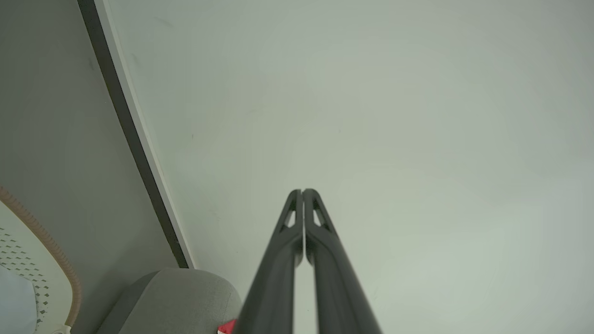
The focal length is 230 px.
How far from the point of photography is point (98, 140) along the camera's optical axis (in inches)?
22.78

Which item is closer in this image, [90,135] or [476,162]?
[90,135]

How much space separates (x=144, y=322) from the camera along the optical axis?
510mm

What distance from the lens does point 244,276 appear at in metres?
0.965

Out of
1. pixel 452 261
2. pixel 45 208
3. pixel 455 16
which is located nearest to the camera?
pixel 45 208

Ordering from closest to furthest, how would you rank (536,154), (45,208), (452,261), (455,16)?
(45,208) → (455,16) → (536,154) → (452,261)

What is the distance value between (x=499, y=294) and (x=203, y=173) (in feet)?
4.424

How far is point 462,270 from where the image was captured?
0.898 metres

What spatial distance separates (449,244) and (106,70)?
1209 millimetres

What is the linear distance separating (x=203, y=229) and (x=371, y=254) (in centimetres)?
64.4

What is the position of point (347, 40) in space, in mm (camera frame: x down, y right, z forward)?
(-292, 115, 540)

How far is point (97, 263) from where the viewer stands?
56.2 cm

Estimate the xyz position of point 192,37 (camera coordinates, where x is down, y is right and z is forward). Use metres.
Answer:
(-0.303, -0.245, 0.545)

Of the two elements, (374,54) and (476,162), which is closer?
(374,54)

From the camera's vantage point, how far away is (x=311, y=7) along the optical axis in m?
0.511

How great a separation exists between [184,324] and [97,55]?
68.9 centimetres

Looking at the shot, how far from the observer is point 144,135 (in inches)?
25.93

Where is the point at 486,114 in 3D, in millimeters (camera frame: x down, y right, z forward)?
(-141, 506, 607)

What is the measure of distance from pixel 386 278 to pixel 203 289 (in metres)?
0.726

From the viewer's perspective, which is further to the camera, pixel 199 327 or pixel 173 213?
pixel 173 213

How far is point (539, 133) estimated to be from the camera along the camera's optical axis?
620mm

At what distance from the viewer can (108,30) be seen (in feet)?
1.743

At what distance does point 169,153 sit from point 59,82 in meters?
0.289
